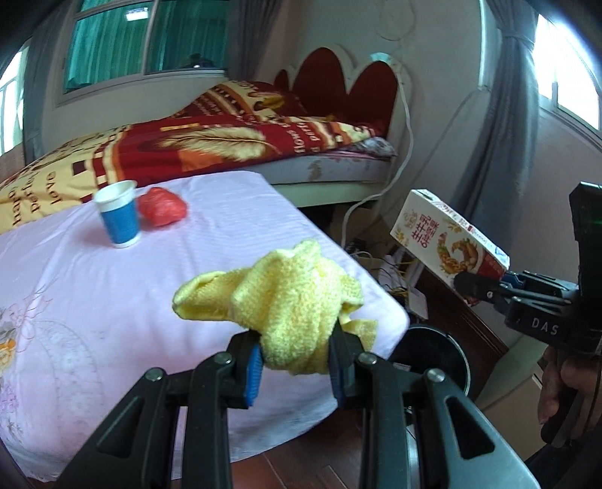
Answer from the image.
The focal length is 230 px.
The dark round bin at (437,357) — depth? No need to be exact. 48 centimetres
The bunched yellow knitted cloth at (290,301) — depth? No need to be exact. 9 centimetres
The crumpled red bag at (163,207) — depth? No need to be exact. 30 centimetres
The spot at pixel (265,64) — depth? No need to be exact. 152 centimetres
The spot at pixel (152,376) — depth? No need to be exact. 6 centimetres
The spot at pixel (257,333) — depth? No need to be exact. 10 centimetres
